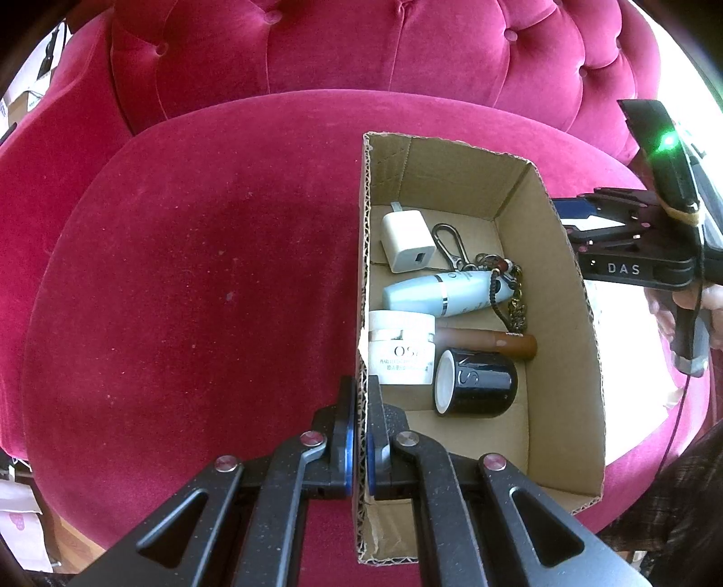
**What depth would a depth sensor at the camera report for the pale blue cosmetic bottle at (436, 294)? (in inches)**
It's 5.9 inches away.

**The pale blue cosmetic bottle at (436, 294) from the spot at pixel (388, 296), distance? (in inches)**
The distance is about 1.1 inches.

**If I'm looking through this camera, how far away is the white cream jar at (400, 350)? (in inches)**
Depth: 5.2 inches.

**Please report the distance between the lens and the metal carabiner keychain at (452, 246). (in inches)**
The camera is 7.3 inches from the metal carabiner keychain at (452, 246).

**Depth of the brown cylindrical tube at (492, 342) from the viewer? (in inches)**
Somewhere near 5.7 inches.

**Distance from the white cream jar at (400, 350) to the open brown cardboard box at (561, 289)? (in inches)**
Approximately 3.9 inches.

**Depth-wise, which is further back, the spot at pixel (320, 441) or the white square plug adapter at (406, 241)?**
The white square plug adapter at (406, 241), it's more distant.

